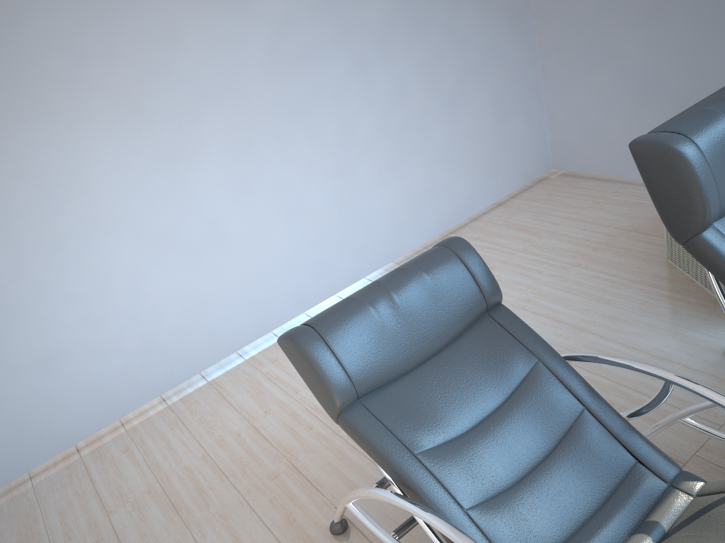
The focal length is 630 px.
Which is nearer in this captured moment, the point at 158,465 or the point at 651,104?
the point at 158,465

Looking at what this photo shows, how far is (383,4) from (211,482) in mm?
2844

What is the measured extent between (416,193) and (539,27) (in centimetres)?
153

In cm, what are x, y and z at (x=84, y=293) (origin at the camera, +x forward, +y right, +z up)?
(317, -140, -11)

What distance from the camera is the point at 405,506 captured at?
1637 millimetres

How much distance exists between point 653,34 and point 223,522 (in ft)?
12.0

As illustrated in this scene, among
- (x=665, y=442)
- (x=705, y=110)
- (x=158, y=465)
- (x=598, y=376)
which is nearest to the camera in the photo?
(x=705, y=110)

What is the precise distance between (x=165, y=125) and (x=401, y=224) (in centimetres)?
170

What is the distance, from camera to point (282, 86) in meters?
3.53

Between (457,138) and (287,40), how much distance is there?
4.67 feet

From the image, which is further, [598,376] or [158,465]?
[158,465]

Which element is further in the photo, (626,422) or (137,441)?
(137,441)

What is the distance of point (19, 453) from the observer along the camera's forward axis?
10.4 feet

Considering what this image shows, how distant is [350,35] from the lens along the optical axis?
3694mm

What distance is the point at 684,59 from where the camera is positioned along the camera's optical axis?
3.77 metres

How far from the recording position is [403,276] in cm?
207

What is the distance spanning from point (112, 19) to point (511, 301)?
249 centimetres

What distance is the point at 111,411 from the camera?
339cm

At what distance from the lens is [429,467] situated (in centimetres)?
176

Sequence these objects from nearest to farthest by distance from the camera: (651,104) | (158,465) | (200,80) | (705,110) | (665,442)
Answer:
(705,110)
(665,442)
(158,465)
(200,80)
(651,104)

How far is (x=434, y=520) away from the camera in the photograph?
1527 millimetres

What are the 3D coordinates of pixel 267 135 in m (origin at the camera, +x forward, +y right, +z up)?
(3.54, -0.53, 0.77)

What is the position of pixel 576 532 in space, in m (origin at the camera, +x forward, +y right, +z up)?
(1.74, 0.59, -0.72)
